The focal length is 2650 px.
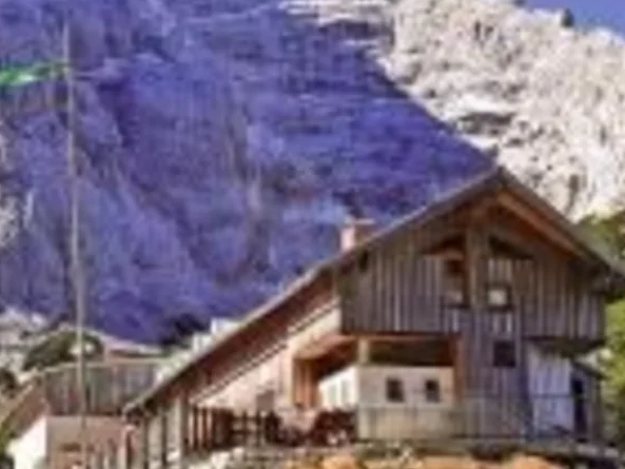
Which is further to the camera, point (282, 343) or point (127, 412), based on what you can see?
point (127, 412)

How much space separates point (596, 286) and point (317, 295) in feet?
18.1

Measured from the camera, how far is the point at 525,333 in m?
51.4

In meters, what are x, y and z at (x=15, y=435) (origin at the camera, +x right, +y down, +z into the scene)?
(-8.71, 5.90, 77.64)

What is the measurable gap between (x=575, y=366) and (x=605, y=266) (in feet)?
8.41

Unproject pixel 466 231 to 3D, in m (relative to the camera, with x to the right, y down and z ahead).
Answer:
(2.95, -0.06, 50.79)

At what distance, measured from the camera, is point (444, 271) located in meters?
50.8

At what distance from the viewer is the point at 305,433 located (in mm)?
46341

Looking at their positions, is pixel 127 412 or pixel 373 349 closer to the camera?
pixel 373 349

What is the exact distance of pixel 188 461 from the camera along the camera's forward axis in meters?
45.1

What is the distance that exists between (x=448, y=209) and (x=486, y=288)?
1905 millimetres

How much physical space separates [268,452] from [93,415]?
23.1 metres

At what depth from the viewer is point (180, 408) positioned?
58.7 metres

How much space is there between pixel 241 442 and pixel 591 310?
9.63 meters

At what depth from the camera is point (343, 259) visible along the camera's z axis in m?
49.2

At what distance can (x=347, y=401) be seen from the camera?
4985 cm

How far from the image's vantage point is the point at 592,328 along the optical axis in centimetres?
5242

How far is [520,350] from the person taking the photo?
51347 millimetres

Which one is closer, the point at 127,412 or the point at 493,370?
the point at 493,370

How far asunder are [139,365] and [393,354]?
1697cm

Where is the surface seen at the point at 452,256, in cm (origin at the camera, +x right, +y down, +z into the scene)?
(269, 42, 5088)
